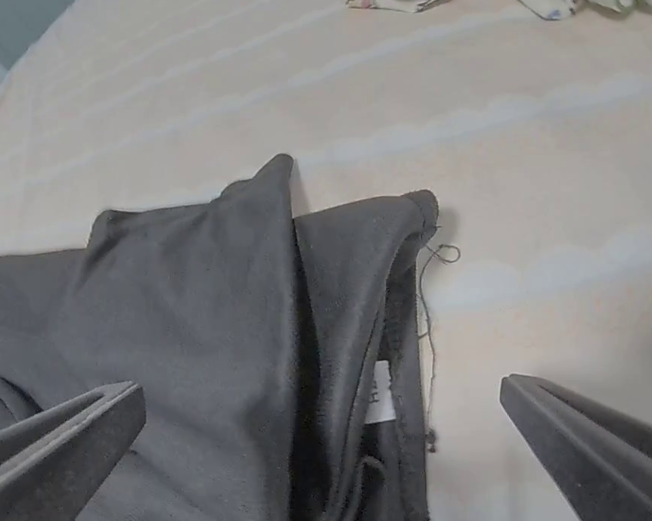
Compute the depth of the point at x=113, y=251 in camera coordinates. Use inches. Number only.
8.7
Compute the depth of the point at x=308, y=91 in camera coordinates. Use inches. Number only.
9.0
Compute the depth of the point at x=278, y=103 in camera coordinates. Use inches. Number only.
9.3
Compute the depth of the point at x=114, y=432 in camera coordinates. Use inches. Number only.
3.2
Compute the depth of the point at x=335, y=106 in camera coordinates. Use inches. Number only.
8.4
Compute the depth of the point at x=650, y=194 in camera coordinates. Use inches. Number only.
4.9
